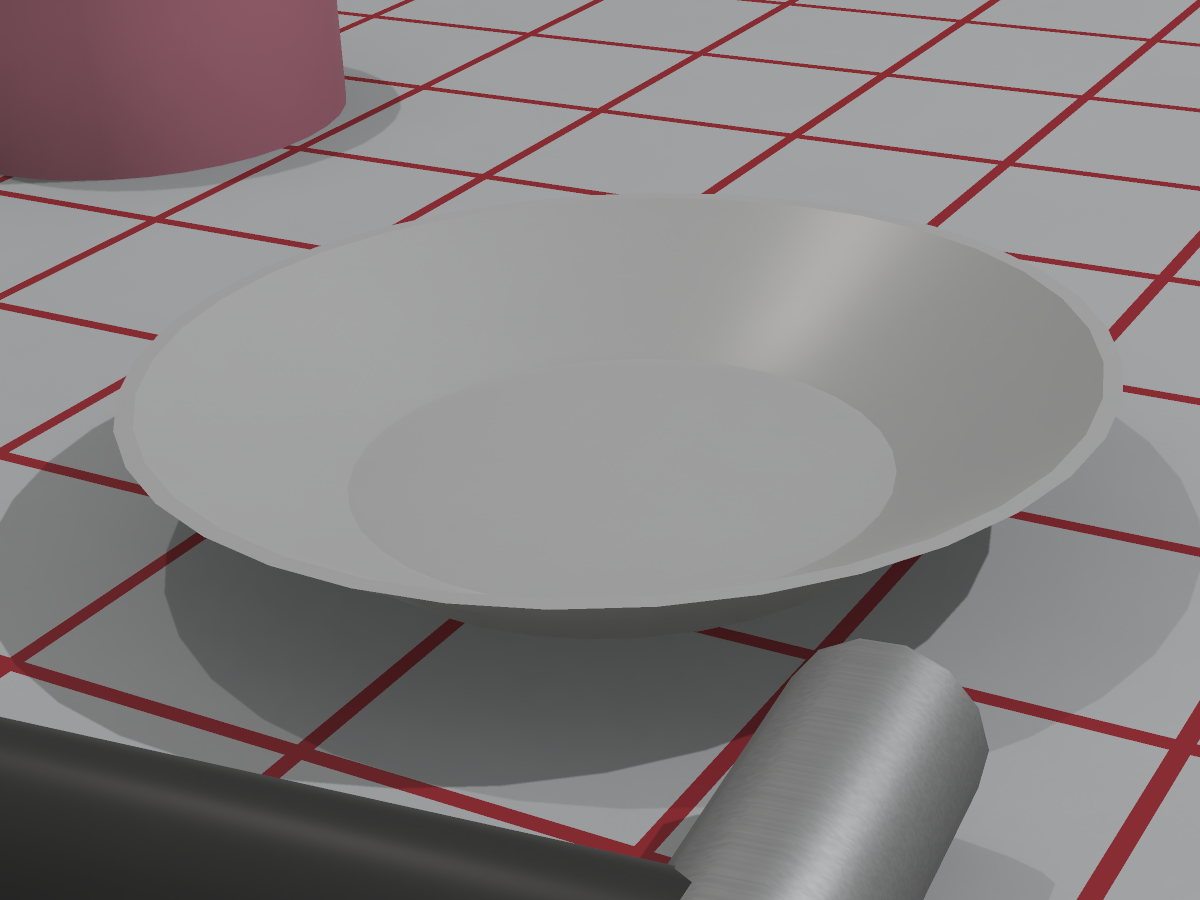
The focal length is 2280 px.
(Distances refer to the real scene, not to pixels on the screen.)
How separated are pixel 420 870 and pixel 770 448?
0.498 feet

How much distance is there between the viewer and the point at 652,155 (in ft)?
1.76

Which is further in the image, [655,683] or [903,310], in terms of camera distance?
[903,310]

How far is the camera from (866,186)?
1.675 feet

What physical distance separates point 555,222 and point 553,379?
39mm

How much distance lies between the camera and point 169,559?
36.7 centimetres

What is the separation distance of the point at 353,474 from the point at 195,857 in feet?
0.44

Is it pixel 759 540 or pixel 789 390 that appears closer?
pixel 759 540

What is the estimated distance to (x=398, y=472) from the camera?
1.254 feet

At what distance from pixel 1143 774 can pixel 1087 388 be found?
0.08 m

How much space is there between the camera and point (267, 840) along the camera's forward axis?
0.834 ft

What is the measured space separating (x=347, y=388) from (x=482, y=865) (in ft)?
0.55

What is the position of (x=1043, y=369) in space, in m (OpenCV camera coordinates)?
(0.072, -0.013, 0.373)

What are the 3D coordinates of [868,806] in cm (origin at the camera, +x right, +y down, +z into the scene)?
(3.0, 4.0, 25.5)

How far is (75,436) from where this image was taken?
41.1 cm

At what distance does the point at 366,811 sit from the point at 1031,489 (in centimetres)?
11.5

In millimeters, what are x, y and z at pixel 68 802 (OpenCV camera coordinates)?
(-61, 41, 264)

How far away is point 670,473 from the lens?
1.237 feet

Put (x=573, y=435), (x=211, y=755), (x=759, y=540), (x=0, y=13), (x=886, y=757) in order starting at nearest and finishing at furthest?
(x=886, y=757) < (x=211, y=755) < (x=759, y=540) < (x=573, y=435) < (x=0, y=13)

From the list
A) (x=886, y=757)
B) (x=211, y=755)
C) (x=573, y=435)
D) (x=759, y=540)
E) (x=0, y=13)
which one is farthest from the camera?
(x=0, y=13)

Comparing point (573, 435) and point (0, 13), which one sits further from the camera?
point (0, 13)

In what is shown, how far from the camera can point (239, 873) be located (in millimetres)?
253

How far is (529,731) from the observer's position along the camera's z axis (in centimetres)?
31.6
